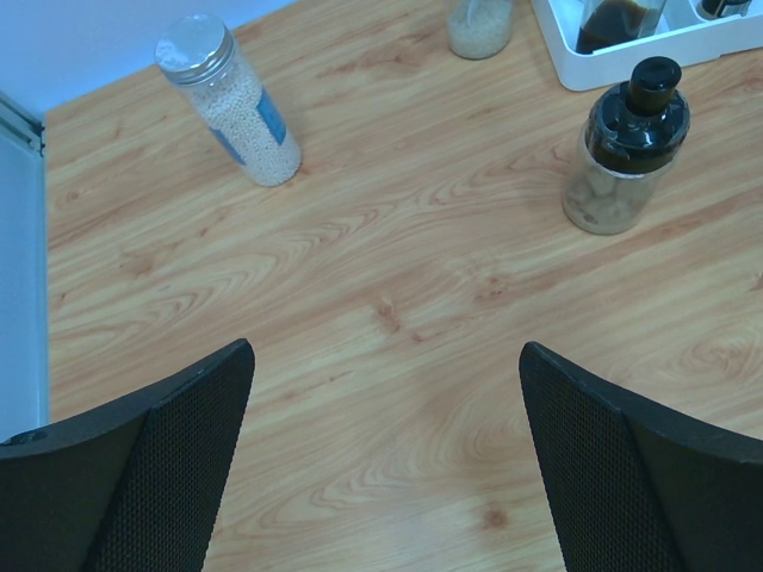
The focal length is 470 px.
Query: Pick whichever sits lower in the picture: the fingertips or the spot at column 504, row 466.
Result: The spot at column 504, row 466 is lower in the picture.
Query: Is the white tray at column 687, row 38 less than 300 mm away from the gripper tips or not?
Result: no
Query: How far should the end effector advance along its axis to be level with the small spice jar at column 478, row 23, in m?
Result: Around 0.39 m to go.
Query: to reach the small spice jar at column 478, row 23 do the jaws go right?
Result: yes
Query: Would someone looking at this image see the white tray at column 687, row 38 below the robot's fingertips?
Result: No.
